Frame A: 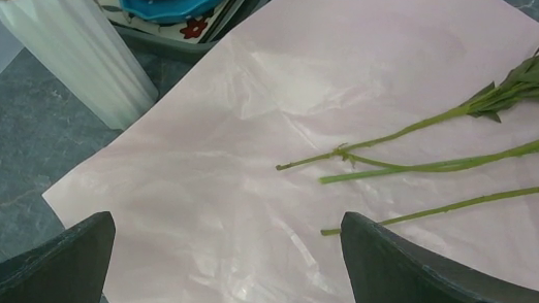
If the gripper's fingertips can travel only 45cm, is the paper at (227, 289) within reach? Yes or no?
yes
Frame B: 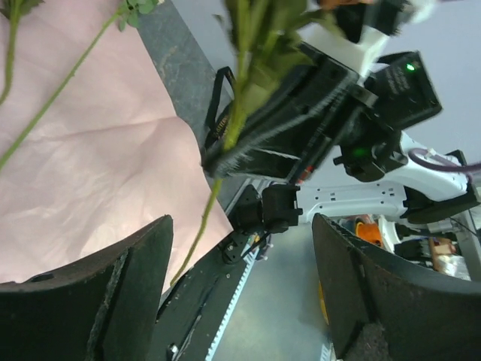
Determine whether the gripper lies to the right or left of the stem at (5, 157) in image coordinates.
right
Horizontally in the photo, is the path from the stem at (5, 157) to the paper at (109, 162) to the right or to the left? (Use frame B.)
right
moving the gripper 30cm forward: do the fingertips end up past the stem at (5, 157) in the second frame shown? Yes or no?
yes
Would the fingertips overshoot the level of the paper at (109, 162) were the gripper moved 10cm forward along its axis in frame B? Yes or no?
no
